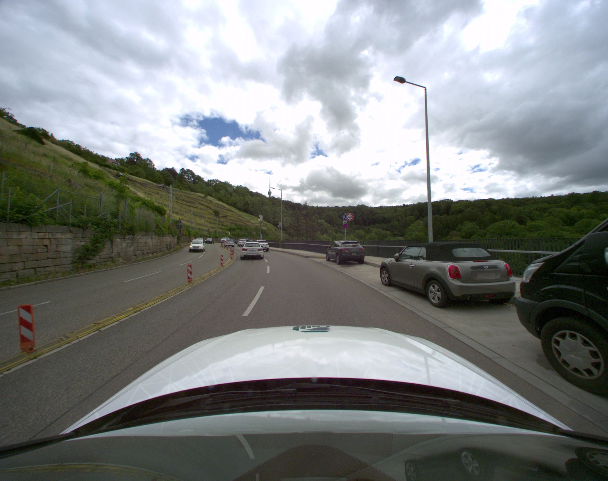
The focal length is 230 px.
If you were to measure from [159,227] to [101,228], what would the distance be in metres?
8.00

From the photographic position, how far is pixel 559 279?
2.45 m

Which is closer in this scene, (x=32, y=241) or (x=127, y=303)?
(x=127, y=303)

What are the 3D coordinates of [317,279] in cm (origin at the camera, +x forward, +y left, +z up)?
(877, -35, -154)

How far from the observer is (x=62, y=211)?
1103 centimetres

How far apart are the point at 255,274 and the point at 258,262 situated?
568cm

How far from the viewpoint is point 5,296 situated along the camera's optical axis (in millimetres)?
7003

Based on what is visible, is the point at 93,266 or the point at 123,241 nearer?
the point at 93,266

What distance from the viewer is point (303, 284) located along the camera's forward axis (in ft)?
25.7

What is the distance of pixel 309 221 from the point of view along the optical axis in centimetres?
4699

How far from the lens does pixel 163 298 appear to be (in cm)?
621

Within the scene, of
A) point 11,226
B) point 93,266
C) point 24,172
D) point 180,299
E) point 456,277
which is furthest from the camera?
point 24,172

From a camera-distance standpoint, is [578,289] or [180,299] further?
[180,299]

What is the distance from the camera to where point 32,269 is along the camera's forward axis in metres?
9.24

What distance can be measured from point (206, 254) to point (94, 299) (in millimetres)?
19892

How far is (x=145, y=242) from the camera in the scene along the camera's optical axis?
60.0 feet

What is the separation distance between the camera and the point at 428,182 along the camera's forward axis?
42.2 feet

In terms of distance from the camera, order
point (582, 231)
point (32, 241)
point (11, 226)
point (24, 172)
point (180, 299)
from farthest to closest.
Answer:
point (24, 172) > point (32, 241) > point (11, 226) > point (180, 299) > point (582, 231)

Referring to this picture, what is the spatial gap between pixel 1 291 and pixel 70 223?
445 centimetres

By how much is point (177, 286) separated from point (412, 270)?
305 inches

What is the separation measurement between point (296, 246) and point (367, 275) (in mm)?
23730

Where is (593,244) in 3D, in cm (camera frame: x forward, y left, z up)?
(209, -261, -5)

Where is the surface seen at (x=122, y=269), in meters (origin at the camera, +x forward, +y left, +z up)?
(13.35, 10.88, -1.73)
